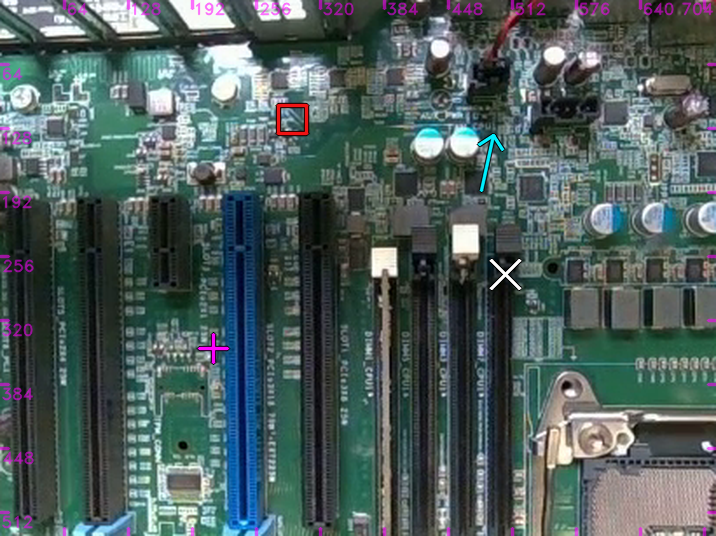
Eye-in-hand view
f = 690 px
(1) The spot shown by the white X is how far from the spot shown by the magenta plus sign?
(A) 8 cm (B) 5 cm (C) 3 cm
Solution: A
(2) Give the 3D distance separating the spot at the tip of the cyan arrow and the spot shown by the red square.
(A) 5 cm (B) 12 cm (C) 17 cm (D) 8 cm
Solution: A
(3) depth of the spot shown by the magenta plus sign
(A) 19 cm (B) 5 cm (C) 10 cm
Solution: A
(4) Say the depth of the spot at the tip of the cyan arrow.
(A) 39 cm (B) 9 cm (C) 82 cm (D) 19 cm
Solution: D
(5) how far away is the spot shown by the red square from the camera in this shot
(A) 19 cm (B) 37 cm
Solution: A
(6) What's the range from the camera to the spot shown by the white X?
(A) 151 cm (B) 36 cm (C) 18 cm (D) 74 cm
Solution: C
